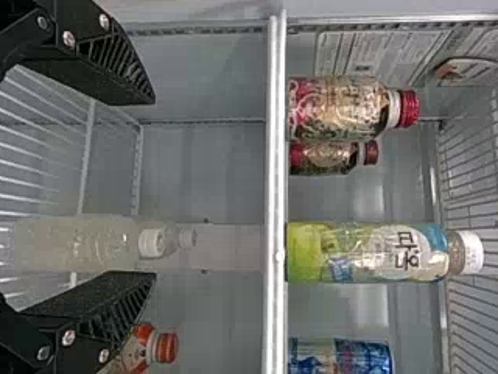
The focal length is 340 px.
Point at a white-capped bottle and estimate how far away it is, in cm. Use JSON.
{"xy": [95, 243], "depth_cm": 35.0}
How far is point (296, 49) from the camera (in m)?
0.39
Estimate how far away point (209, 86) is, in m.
0.49
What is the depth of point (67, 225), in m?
0.35
